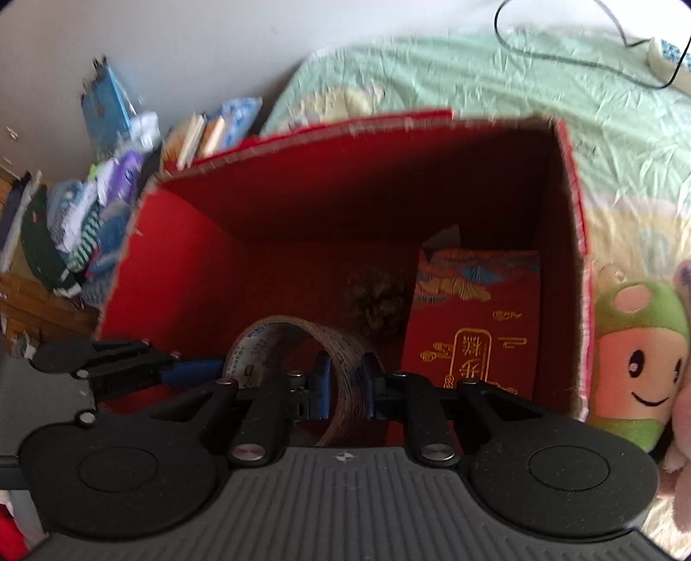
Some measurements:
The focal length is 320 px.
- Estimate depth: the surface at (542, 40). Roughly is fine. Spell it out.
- twenty-eight centimetres
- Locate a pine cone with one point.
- (376, 298)
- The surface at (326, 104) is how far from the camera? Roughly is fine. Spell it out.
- thirty-nine centimetres
